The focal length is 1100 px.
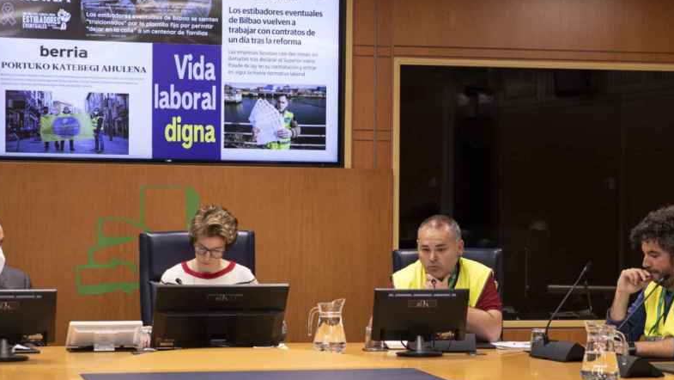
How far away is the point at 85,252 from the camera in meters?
6.20

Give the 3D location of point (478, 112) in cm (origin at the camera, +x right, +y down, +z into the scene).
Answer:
(88, -48, 681)

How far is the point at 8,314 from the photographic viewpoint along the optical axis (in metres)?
3.93

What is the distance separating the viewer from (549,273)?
6.87 metres

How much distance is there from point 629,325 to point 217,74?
9.71 feet

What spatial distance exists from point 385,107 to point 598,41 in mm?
1442

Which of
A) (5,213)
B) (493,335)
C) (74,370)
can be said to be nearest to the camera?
(74,370)

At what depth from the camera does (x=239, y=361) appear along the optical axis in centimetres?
398

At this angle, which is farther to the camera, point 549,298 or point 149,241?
point 549,298

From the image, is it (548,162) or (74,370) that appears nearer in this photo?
(74,370)

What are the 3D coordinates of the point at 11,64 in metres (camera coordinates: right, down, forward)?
(-1.83, -0.70, 6.23)

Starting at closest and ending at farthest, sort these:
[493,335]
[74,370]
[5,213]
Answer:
[74,370]
[493,335]
[5,213]

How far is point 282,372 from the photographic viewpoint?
3.65 meters

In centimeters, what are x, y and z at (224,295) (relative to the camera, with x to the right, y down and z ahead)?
(-43, 41, 425)

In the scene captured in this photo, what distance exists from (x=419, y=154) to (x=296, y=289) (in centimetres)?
113

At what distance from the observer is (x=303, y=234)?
255 inches

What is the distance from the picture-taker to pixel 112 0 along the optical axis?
6.36m

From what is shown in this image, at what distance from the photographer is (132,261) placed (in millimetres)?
6261

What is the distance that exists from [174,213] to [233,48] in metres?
1.03

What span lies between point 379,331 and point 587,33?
3482 mm

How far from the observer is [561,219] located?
6919 millimetres

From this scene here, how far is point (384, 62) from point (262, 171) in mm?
1005

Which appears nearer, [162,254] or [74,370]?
[74,370]
